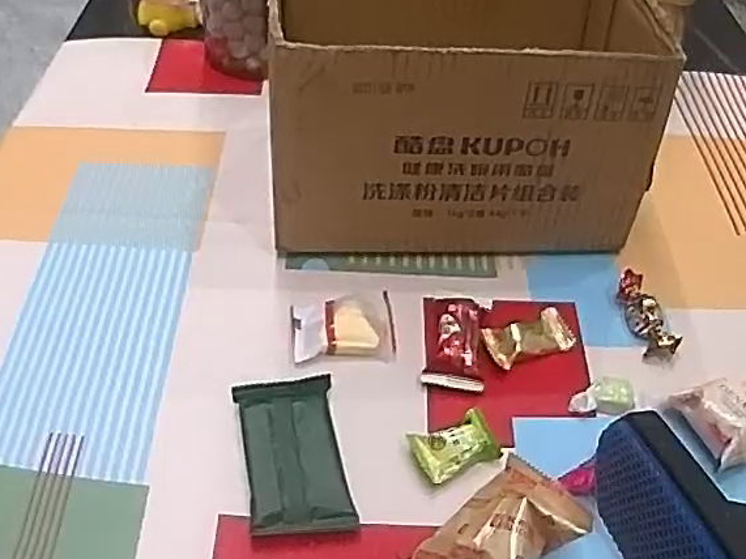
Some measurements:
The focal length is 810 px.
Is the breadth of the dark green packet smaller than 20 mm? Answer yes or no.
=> no
